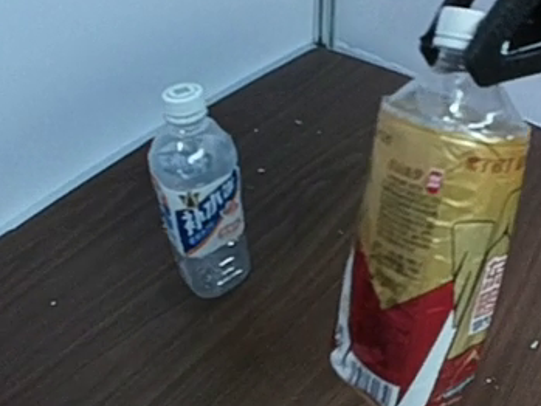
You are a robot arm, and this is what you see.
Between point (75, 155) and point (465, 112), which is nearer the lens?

point (465, 112)

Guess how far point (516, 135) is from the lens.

18.7 centimeters

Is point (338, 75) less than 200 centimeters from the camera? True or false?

true

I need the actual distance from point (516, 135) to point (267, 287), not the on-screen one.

32.9 centimeters

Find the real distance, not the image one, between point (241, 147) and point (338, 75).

24.0 centimeters

